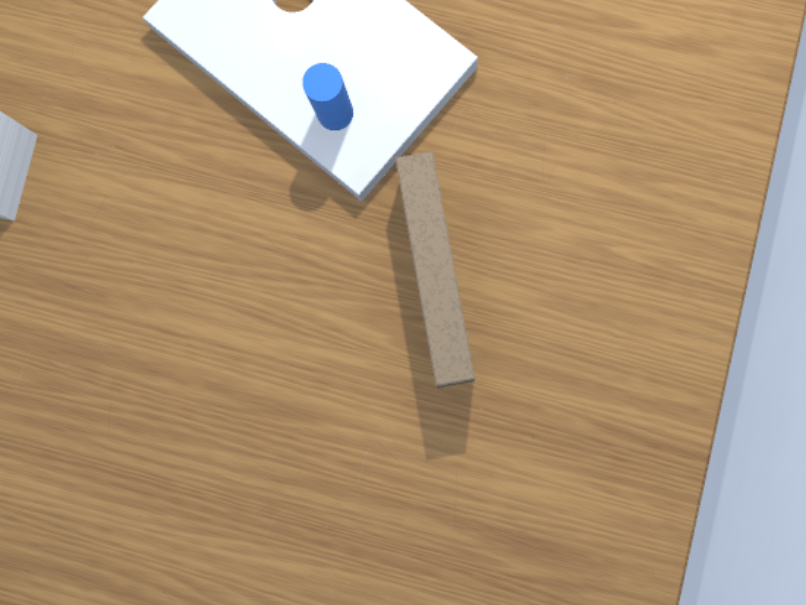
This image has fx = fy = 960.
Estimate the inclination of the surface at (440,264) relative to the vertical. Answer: approx. 90°
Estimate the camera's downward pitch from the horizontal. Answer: approx. 83°
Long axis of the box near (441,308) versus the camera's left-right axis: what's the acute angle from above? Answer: approx. 80°
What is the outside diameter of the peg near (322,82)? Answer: approx. 1.9 cm
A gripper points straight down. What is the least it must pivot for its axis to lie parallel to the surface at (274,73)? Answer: approx. 90°
